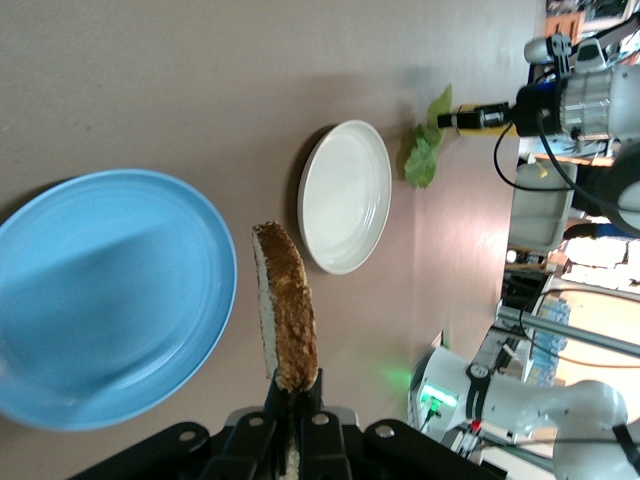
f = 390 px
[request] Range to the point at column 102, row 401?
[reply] 30.2 cm
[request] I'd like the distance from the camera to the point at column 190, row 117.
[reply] 33.3 cm
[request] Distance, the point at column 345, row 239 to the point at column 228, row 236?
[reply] 22.8 cm
